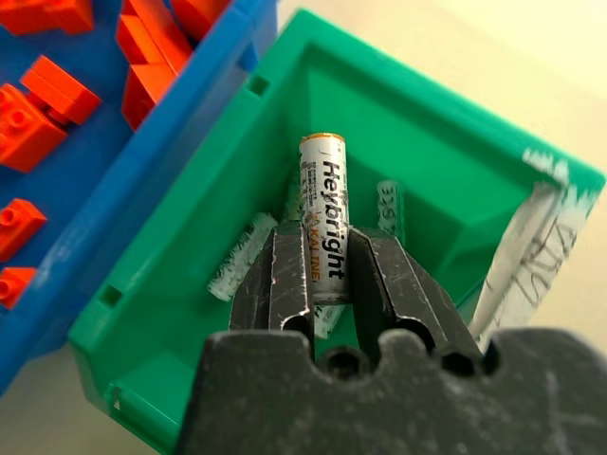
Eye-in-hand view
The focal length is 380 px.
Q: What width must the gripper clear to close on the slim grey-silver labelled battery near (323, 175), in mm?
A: 14
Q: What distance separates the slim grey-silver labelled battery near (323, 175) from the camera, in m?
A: 0.114
